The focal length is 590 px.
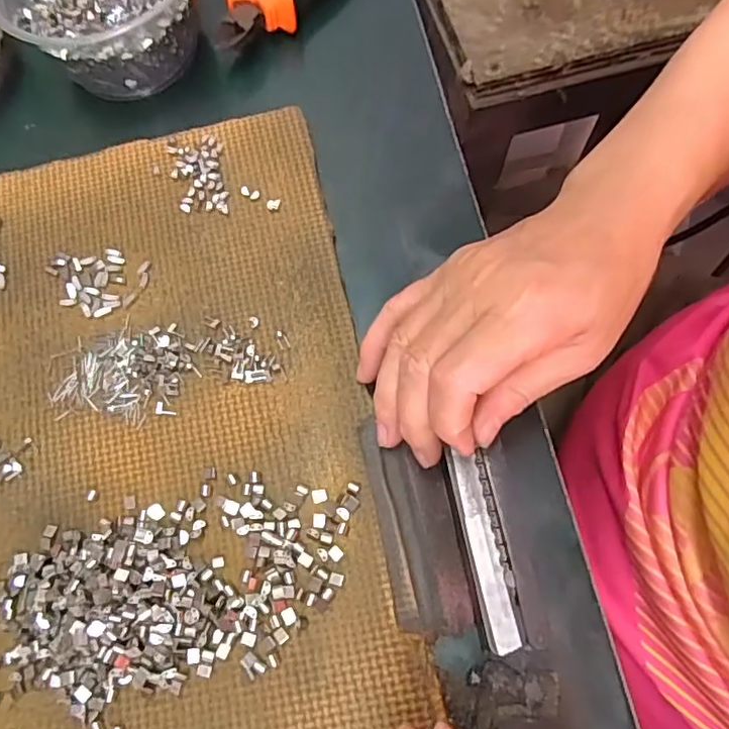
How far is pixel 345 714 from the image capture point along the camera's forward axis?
0.795 feet

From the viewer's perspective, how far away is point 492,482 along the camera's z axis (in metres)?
0.26

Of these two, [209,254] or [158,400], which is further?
[209,254]

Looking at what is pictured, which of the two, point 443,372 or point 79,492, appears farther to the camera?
point 79,492

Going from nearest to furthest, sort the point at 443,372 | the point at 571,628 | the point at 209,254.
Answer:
the point at 443,372
the point at 571,628
the point at 209,254

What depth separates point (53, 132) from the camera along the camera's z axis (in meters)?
0.38

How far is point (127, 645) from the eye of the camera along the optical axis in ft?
0.81

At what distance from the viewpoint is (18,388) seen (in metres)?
0.30

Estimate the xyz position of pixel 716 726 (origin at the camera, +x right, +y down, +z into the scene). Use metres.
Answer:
(0.171, 0.178, 0.291)

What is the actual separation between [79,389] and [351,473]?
0.15 metres

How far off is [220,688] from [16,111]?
0.38 meters

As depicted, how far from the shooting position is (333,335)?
1.028ft

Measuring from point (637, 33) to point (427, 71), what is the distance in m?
0.15

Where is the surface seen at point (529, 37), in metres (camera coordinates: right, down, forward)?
(0.109, -0.220, 0.427)

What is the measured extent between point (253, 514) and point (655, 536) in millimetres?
204

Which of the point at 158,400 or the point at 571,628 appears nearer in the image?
the point at 571,628

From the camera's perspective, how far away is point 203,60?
1.354 ft

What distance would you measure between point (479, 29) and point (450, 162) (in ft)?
0.44

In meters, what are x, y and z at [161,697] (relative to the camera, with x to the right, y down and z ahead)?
(-0.091, 0.149, 0.245)

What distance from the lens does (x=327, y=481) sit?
28.5 cm

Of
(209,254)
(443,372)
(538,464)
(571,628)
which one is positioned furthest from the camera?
(209,254)

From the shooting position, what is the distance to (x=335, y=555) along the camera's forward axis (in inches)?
10.50

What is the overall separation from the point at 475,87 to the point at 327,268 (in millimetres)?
186
